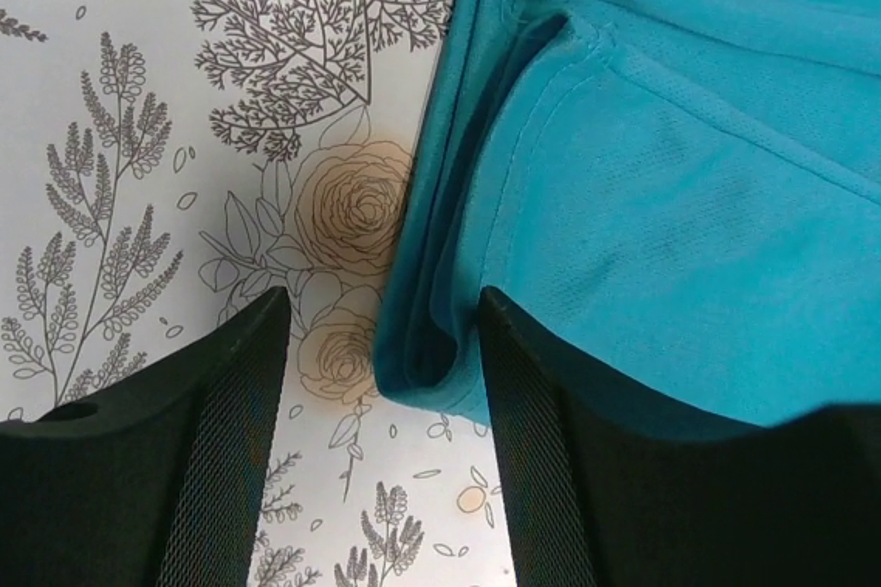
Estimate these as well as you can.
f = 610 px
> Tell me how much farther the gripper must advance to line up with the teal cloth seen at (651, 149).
Around 1.8 in forward.
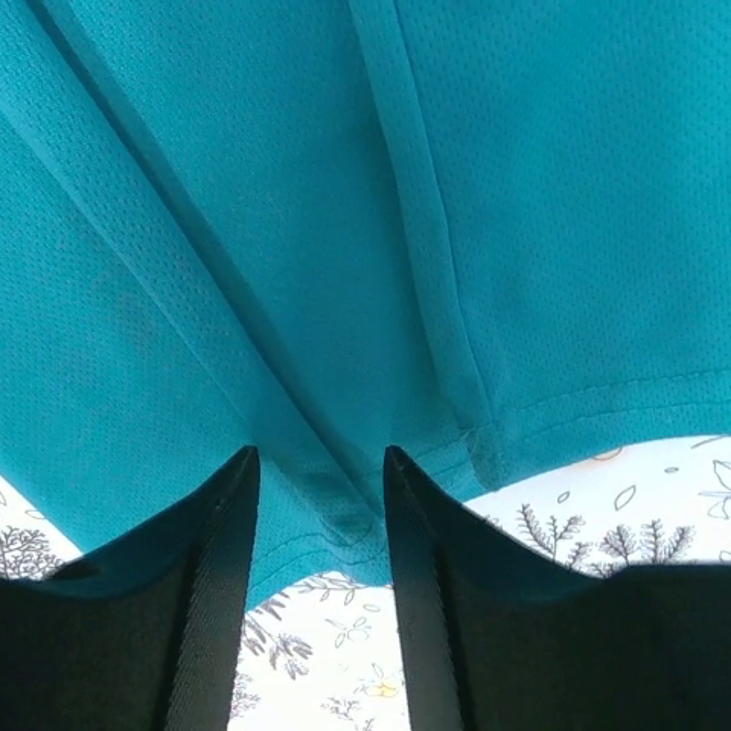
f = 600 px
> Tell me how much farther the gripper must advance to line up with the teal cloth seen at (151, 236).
Around 0.8 in forward.
